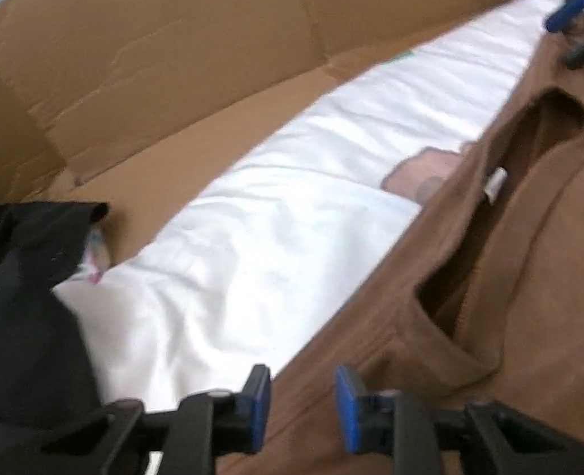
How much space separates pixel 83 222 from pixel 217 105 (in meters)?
0.195

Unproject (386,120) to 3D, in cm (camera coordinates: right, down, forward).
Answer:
(7.4, -9.3, 31.7)

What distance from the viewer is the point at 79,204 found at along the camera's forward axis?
0.350 metres

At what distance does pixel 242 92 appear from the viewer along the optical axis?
437 millimetres

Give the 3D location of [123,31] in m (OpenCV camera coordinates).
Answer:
(-0.162, -0.201, 0.348)

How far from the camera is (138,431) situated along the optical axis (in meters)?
0.082

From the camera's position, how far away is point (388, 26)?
1.388 ft

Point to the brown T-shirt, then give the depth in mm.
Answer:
(520, 306), 203 mm

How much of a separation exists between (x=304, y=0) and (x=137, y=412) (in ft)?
1.364

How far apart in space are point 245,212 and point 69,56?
0.815 feet

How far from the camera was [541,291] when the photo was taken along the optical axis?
20.3 centimetres

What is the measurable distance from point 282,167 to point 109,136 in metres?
0.228

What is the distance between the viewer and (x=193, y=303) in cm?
25.6

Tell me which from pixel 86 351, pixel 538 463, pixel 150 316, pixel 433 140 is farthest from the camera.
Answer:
pixel 433 140

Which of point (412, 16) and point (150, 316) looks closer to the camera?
point (150, 316)

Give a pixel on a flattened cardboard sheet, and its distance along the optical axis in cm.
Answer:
(203, 35), 38.1 cm

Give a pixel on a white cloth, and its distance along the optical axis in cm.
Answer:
(281,228), 27.7 cm

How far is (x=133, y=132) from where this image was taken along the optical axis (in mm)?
427

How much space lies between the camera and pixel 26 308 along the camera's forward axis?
0.660 feet

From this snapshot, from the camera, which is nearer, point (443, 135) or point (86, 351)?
point (86, 351)
